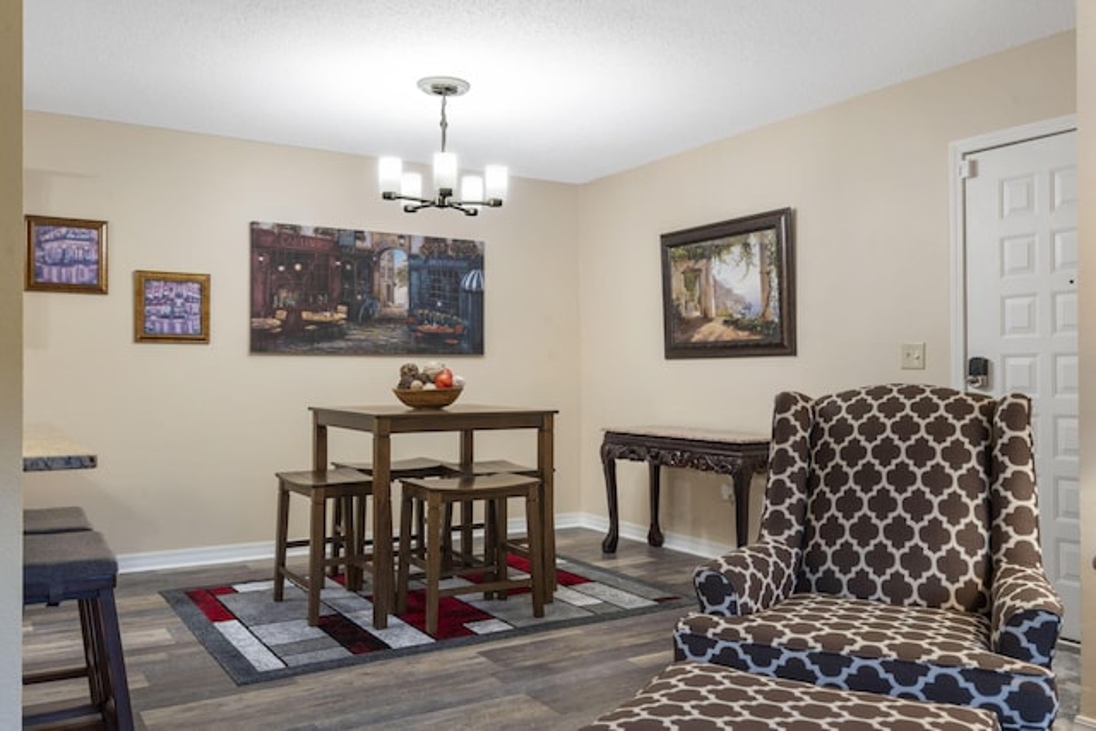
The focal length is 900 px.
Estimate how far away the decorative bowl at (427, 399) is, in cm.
384.0
